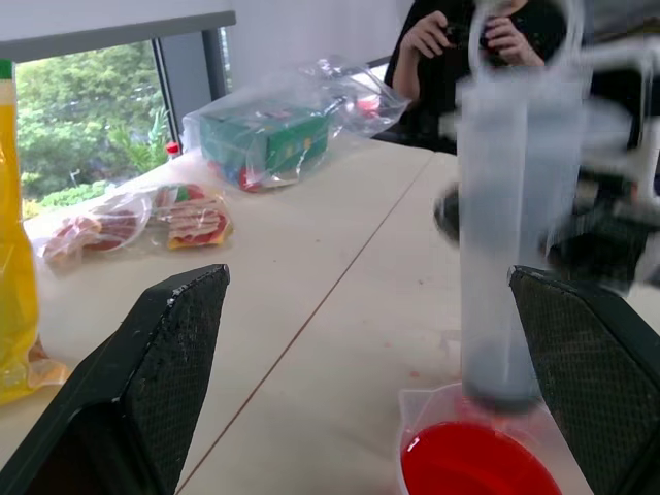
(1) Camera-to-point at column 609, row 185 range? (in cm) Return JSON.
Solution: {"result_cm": 18.5}
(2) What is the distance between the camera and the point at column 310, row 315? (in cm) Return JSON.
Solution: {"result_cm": 41.1}
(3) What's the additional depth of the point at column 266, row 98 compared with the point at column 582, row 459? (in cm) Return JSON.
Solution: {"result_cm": 57.9}
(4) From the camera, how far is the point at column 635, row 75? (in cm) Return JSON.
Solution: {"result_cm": 16.9}
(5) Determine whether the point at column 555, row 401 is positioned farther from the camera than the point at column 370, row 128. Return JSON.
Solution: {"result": false}
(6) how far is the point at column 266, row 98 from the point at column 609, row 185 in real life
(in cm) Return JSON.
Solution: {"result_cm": 56.2}
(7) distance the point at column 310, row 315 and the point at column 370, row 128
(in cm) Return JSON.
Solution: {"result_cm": 44.6}
